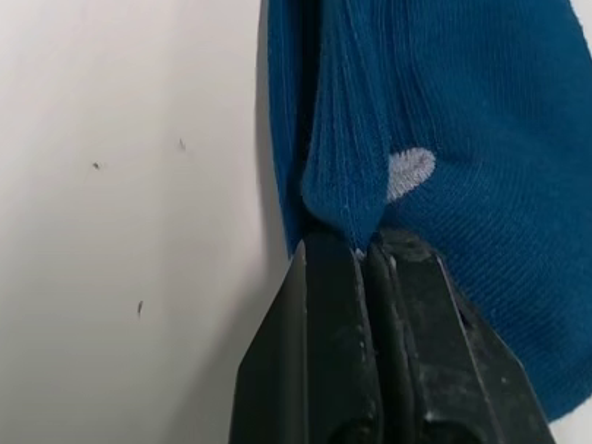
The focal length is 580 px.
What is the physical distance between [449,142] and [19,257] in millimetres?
80

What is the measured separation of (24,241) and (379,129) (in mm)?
66

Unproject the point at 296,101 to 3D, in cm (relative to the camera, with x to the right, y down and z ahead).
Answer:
(0.0, -2.4, 11.3)

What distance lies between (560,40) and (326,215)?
0.233ft

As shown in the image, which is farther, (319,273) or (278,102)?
(278,102)

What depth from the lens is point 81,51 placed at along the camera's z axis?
0.384ft

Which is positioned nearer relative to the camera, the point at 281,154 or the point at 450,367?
the point at 450,367

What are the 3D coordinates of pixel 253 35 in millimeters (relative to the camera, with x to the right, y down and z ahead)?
(-9, -41, 124)

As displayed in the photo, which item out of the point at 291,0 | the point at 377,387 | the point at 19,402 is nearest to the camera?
the point at 377,387

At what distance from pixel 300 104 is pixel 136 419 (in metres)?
0.064

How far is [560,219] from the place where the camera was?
0.341 ft

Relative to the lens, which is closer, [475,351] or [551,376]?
[475,351]

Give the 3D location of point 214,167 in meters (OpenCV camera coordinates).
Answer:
(-0.016, -0.011, 0.112)

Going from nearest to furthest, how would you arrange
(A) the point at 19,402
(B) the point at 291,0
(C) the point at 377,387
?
(C) the point at 377,387, (A) the point at 19,402, (B) the point at 291,0

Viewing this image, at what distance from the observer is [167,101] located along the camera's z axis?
11.6 cm

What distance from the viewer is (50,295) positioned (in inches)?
3.95

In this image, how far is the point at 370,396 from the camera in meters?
0.060

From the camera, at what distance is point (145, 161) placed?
0.111 m

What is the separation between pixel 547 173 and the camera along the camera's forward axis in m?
0.108

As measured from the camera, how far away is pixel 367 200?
0.097 meters

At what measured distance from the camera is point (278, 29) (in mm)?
120
